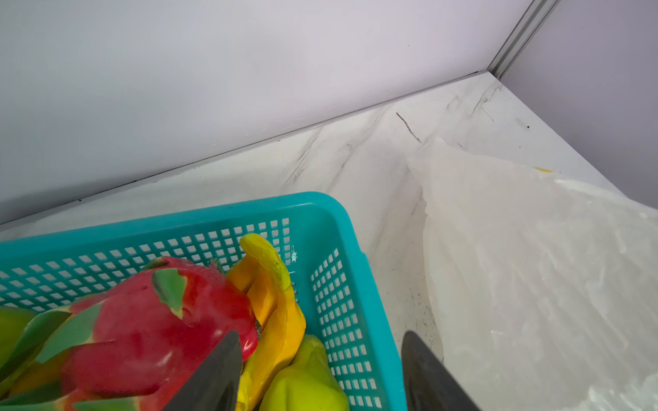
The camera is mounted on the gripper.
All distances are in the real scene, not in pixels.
Distance (pixel (126, 81), pixel (573, 100)): 729 mm
distance pixel (183, 255) to pixel (238, 255): 48 mm
depth to pixel (480, 151): 443 mm
distance pixel (59, 384) to pixel (480, 151): 538 mm
depth reading for pixel (183, 255): 233 mm
pixel (59, 384) depth: 151 mm
viewer distance to pixel (573, 100): 511 mm
